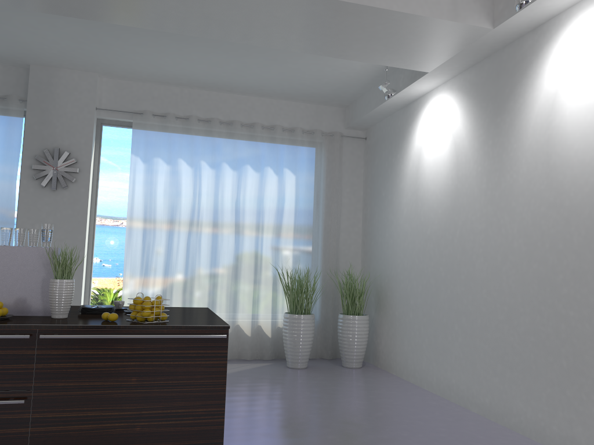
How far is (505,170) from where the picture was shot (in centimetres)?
436

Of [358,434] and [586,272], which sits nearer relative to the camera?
[586,272]

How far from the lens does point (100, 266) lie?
253 inches

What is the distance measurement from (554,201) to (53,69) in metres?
5.62

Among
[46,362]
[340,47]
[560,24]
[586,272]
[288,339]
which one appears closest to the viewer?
[46,362]

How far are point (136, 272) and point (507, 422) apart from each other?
4.38 m

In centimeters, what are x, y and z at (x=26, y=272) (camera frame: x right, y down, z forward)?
(-175, 33, 334)

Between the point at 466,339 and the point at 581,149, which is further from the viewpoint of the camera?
the point at 466,339

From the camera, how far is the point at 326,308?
6.97 meters

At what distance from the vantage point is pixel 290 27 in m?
4.25

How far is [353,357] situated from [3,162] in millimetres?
4754

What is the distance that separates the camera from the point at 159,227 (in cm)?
645

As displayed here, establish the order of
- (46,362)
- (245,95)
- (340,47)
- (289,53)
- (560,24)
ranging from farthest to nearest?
(245,95) → (289,53) → (340,47) → (560,24) → (46,362)

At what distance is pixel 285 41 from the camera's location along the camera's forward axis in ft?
14.8

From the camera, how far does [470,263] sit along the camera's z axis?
4753 millimetres

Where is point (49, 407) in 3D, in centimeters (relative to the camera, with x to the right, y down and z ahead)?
(-139, 104, 290)

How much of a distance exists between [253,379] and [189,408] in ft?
8.19

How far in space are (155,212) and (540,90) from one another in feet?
14.8

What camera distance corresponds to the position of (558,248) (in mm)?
3743

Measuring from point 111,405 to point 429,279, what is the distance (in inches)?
138

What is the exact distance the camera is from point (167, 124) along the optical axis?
21.4 feet

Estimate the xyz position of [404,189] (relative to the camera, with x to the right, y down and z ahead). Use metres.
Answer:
(1.27, -0.39, 6.09)

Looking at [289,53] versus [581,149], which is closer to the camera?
[581,149]
